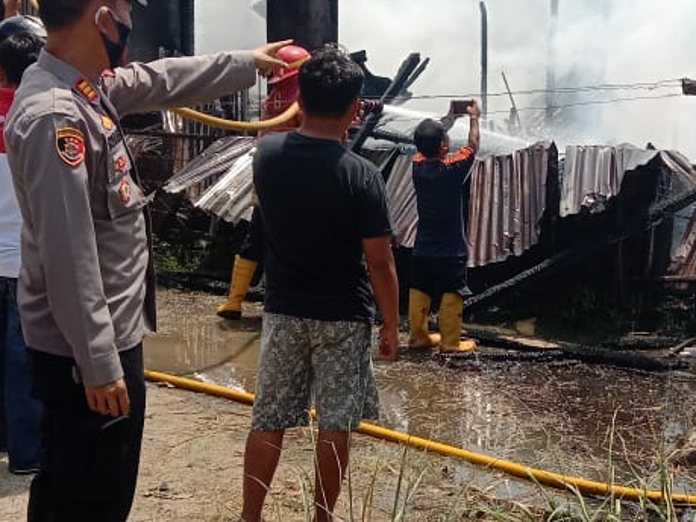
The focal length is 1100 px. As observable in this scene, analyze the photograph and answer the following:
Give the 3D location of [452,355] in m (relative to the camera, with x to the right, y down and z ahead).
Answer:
(0.74, 0.67, 7.76)

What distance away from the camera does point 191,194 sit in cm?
1034

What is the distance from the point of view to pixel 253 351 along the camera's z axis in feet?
26.2

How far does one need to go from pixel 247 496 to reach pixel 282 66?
1.57 meters

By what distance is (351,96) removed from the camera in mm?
4025

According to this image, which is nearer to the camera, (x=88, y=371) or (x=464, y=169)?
(x=88, y=371)

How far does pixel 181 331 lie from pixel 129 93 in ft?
16.7

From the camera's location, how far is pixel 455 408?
6.54 meters

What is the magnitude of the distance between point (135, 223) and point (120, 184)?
164 mm

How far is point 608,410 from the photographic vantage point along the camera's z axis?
638 cm

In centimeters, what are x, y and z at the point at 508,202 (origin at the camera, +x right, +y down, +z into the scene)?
(128, -46, 871)

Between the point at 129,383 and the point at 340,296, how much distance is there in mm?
1059

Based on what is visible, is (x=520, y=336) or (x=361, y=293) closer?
(x=361, y=293)

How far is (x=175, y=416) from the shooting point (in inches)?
241

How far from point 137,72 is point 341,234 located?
0.90 m

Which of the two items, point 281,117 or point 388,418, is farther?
point 388,418

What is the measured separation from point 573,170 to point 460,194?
4.26ft

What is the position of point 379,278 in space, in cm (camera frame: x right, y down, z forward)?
(12, 6, 407)

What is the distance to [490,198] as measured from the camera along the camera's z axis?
8786mm

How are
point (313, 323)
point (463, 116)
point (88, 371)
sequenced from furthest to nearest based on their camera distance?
point (463, 116) > point (313, 323) > point (88, 371)

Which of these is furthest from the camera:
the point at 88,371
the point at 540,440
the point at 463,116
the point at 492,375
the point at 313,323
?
the point at 463,116

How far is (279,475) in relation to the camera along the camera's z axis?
201 inches

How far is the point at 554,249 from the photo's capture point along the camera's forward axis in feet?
29.2
